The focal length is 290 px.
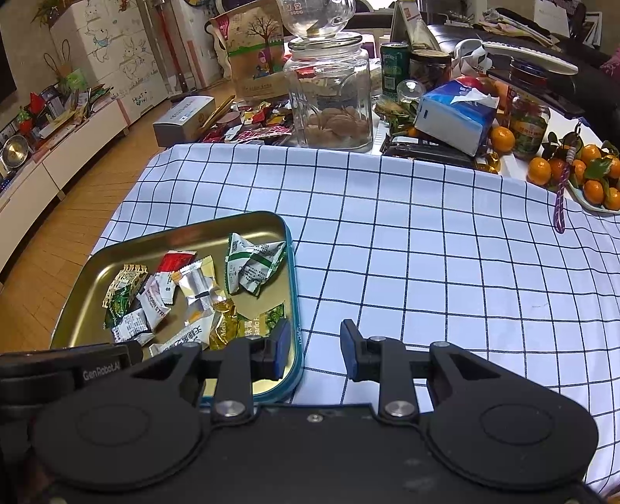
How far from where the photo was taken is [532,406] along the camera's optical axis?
0.146 ft

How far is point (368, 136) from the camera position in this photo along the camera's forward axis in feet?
1.387

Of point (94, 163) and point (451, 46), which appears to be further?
point (94, 163)

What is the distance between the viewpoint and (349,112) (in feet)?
1.270

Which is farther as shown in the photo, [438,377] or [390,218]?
[390,218]

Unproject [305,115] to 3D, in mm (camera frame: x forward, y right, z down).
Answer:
(403, -7, -205)

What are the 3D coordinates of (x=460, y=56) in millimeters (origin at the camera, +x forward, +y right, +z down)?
(520, 365, -480)

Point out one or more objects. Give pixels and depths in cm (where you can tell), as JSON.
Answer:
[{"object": "glass jar", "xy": [329, 96]}, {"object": "tissue pack", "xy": [453, 115], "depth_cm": 33.2}, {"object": "tray", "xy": [100, 267], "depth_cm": 34.5}, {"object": "grey box", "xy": [181, 120], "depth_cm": 46.1}]

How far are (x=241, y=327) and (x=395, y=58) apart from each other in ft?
1.675

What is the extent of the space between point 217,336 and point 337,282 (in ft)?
0.417

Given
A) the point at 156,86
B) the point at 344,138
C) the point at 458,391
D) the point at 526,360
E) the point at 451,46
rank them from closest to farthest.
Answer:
the point at 458,391 → the point at 526,360 → the point at 344,138 → the point at 451,46 → the point at 156,86

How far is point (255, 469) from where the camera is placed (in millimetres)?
39

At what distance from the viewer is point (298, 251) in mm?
322

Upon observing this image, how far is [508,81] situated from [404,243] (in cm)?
31.4

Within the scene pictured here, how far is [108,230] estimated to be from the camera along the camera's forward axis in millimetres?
403

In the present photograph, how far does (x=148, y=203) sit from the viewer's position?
0.395 metres

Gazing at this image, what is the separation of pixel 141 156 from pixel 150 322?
1.460 meters

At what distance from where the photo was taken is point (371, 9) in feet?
5.608
